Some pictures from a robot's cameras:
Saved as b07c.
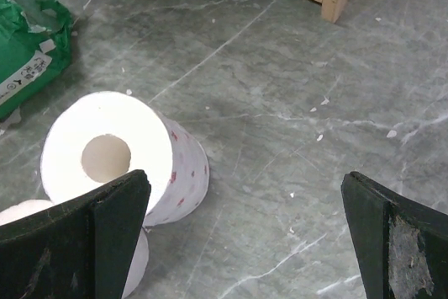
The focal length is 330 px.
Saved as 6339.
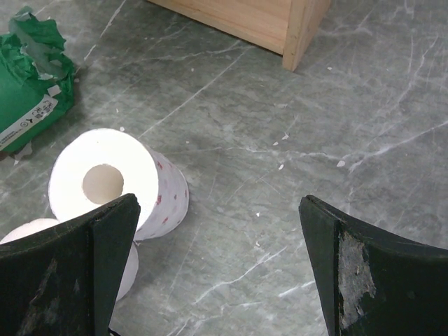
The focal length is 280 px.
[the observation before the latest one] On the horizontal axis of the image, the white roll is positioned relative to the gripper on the left.
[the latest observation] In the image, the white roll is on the left.
